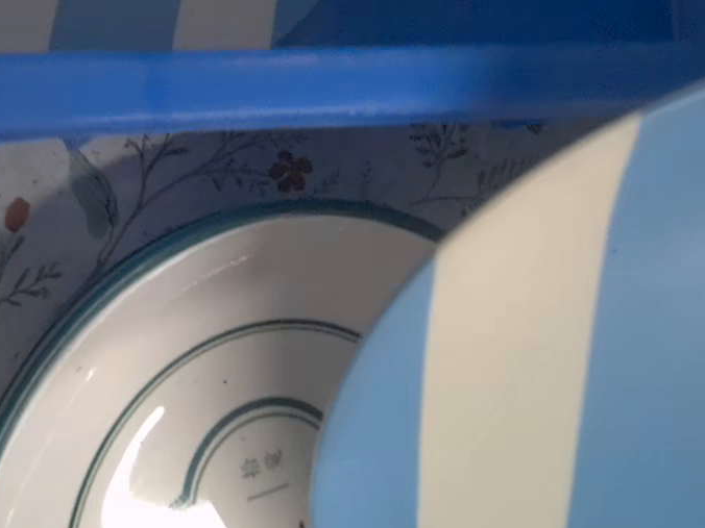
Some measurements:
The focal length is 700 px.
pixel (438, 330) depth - 148 mm
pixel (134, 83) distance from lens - 108 mm
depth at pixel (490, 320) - 148 mm
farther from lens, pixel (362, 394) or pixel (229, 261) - Pixel (229, 261)
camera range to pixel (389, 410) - 156 mm
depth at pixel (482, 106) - 146 mm
